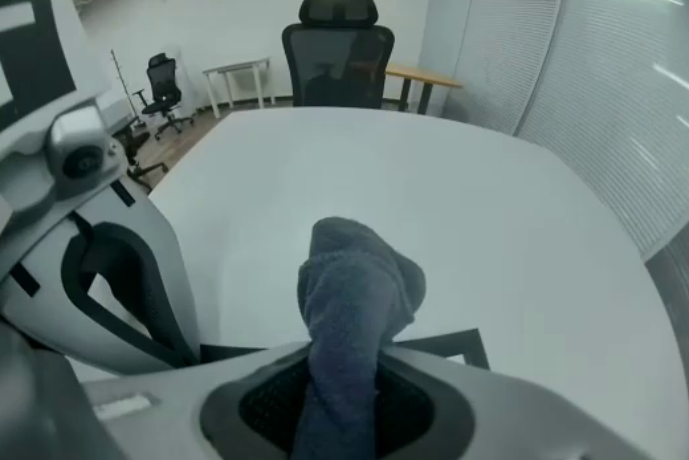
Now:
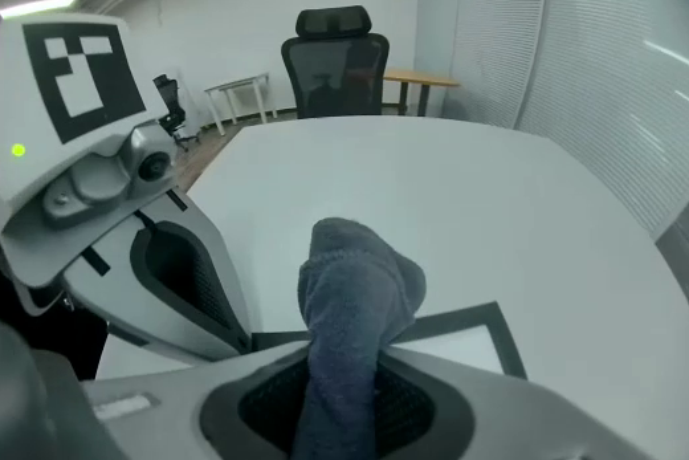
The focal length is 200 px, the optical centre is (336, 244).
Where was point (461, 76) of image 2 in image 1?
[465, 78]
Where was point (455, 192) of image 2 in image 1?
[447, 200]
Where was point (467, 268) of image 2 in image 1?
[451, 288]
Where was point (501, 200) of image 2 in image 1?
[496, 212]
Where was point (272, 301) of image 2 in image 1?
[234, 311]
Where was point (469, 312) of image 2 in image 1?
[449, 338]
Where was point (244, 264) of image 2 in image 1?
[210, 266]
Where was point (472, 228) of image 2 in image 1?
[462, 242]
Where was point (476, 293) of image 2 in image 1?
[458, 317]
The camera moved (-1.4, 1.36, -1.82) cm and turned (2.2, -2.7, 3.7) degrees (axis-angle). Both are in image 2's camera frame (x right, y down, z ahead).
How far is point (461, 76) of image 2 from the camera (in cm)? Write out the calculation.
Same point in image 1: (465, 78)
Lens distortion: too large to triangulate
Depth by eye ≈ 140.8 cm
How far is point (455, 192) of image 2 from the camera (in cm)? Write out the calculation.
Same point in image 1: (447, 200)
Lens distortion: too large to triangulate
Depth by eye ≈ 23.4 cm
